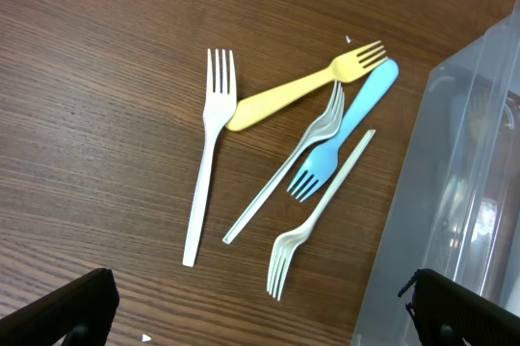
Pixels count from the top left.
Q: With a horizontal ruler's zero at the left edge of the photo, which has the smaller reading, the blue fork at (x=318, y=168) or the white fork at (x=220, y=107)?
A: The white fork.
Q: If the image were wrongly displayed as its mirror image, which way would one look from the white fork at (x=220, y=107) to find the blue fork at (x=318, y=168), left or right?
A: Left.
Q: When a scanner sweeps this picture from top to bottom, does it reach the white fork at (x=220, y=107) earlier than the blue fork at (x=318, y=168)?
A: Yes.
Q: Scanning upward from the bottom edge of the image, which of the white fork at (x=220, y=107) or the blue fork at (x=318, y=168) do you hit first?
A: The blue fork.
